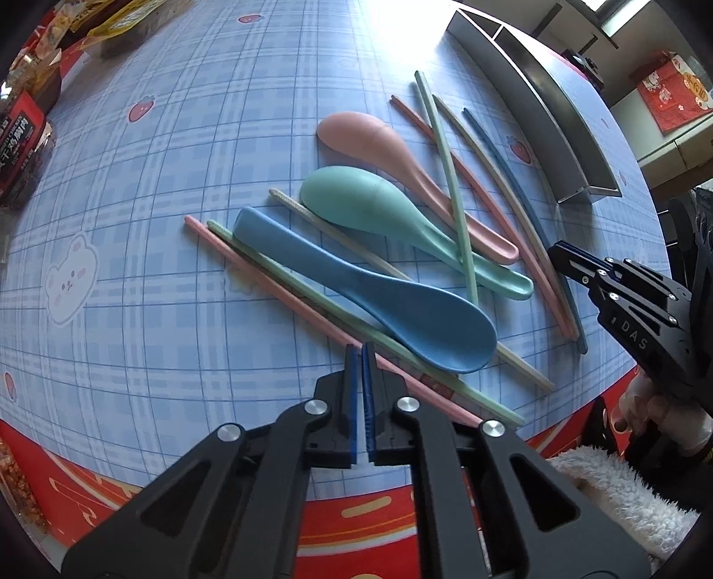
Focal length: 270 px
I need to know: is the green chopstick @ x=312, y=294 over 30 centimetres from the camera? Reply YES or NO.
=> NO
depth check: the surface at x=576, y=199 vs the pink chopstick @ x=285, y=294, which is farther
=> the surface at x=576, y=199
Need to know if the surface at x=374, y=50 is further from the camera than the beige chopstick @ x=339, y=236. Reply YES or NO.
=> YES
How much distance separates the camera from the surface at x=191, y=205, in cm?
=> 13.1 centimetres
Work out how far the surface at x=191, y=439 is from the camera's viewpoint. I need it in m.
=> 0.110 metres
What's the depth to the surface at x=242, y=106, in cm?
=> 14.8 centimetres
